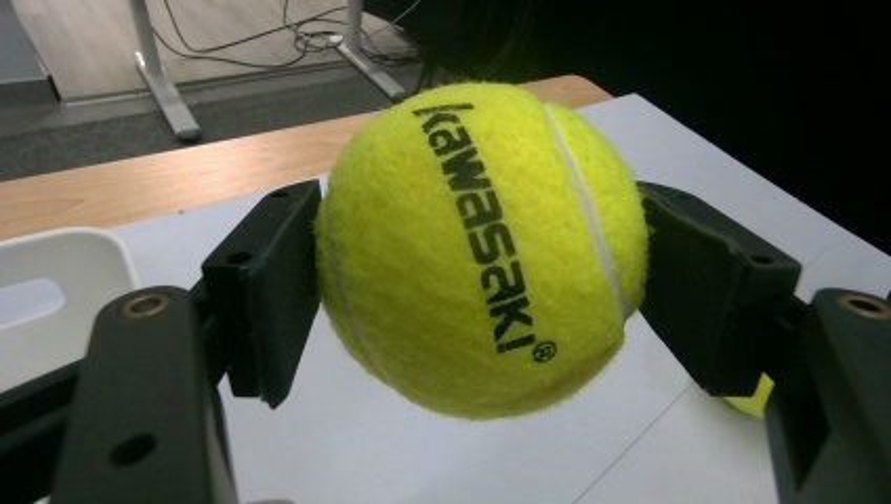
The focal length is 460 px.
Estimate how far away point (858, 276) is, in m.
0.459
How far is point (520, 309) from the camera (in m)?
0.061
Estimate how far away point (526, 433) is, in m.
0.266
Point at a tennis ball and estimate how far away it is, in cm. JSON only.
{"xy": [480, 225], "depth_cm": 6.0}
